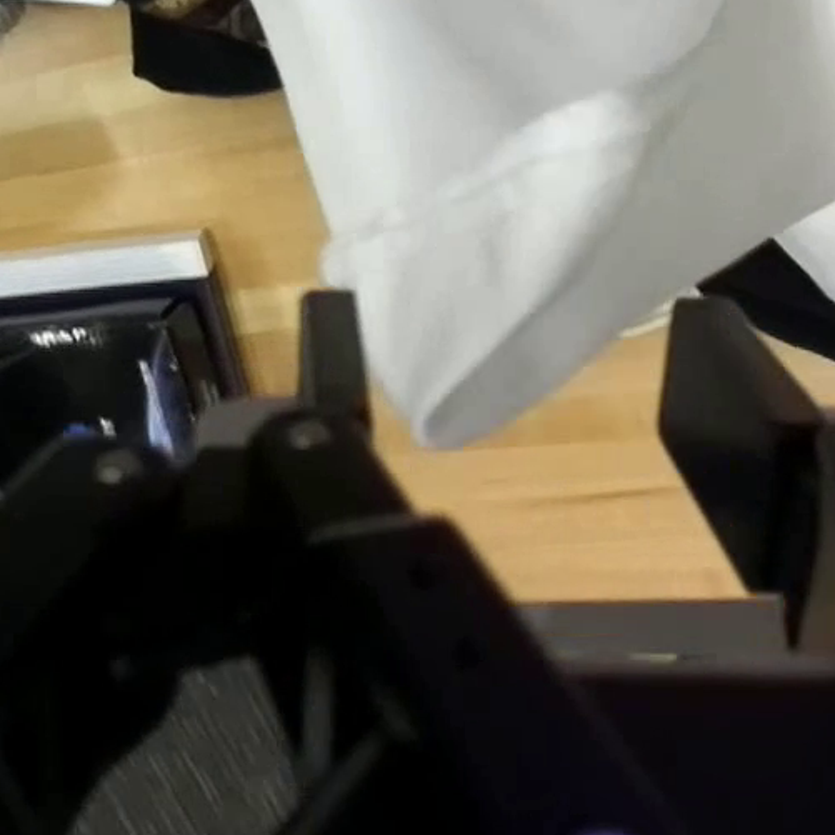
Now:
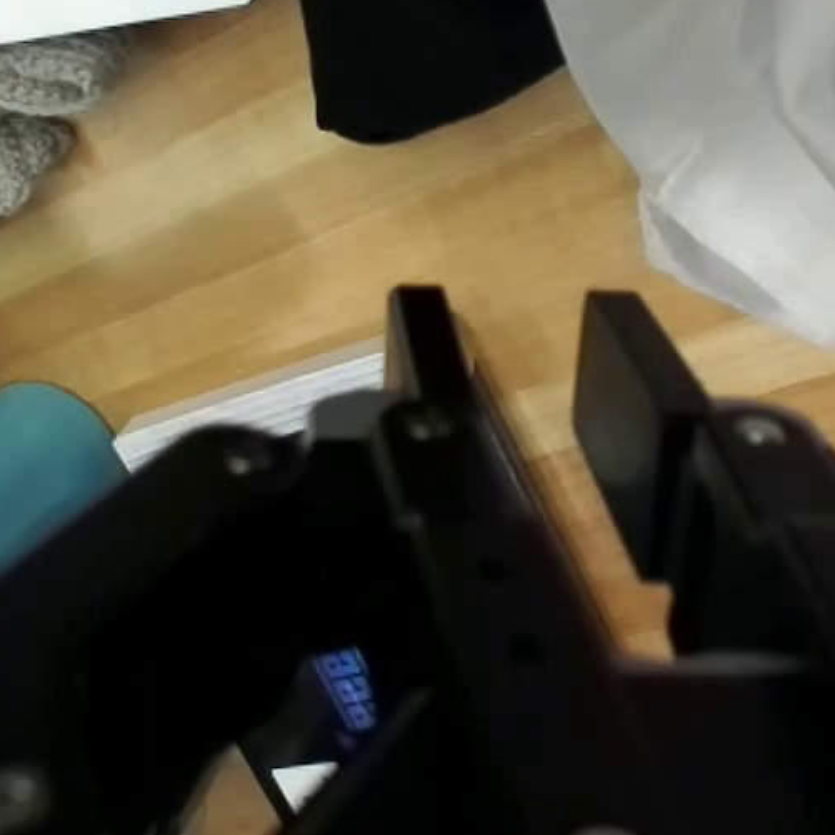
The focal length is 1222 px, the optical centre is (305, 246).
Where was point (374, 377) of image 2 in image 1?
[144, 263]
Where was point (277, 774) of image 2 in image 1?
hidden
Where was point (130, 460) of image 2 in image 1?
out of view
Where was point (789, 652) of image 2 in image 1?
on the gripper
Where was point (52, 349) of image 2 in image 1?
out of view
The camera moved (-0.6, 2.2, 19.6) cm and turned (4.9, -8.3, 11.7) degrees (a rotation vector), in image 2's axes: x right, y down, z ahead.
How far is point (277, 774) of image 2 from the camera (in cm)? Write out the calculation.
Match in image 1: hidden, so can't triangulate
Depth ≈ 44.8 cm
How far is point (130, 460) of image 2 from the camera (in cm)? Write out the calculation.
Match in image 1: out of view, so can't triangulate
Depth ≈ 46.6 cm
